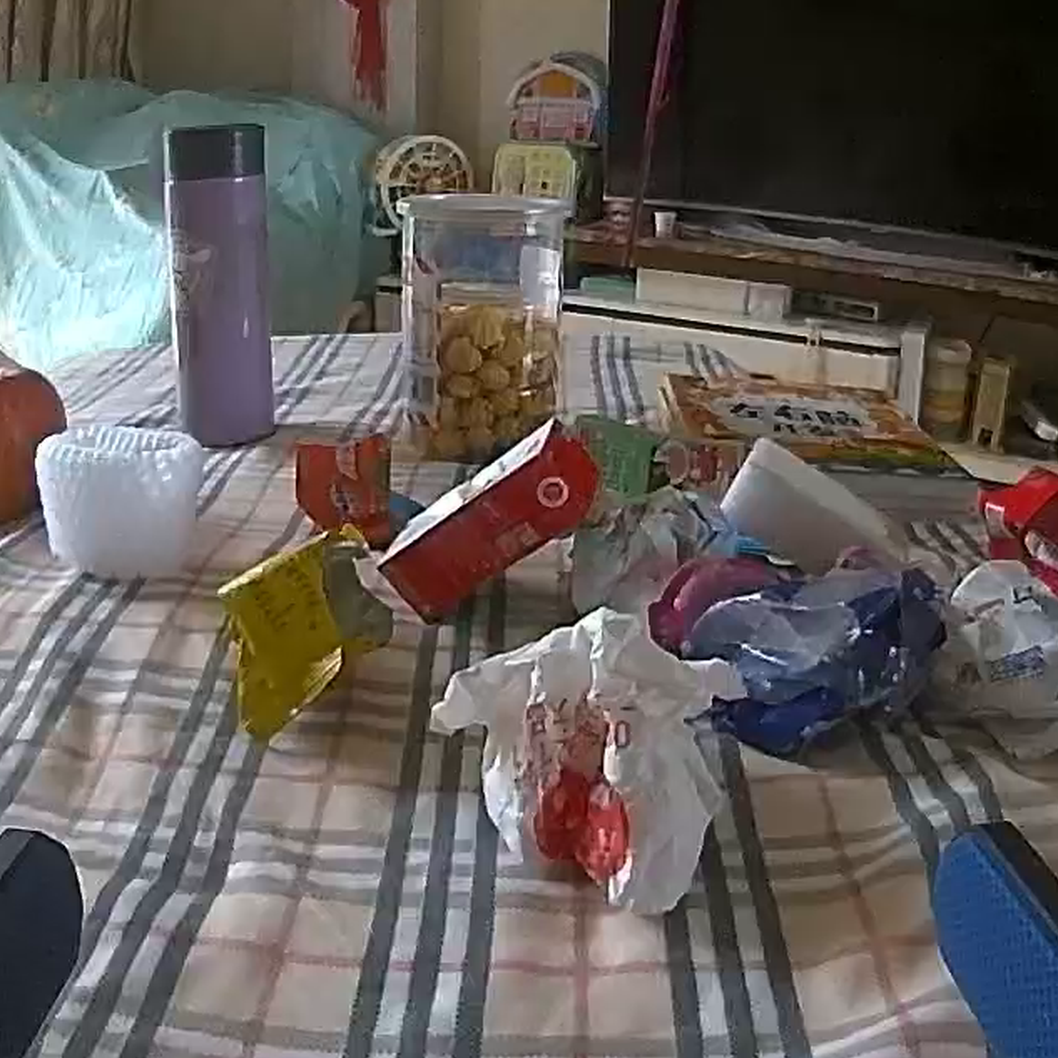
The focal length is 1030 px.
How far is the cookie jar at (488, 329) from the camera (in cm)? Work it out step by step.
Actual size ≈ 9.3 cm
Edges: (400, 327), (561, 331)
Size in the image = √((561 - 400)² + (331 - 327)²) = 161 px
Distance from the camera = focal length · actual size / size in the image = 1030 · 9.3 / 161 = 59.5 cm
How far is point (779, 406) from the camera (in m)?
0.622
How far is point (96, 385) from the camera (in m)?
0.748
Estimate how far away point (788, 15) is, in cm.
183.7
